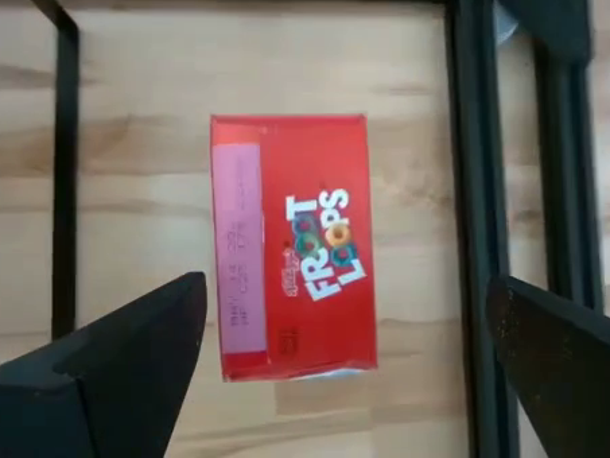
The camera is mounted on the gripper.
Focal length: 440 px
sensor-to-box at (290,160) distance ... 12.0 centimetres
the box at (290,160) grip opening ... 4.2 centimetres
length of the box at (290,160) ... 7.2 centimetres
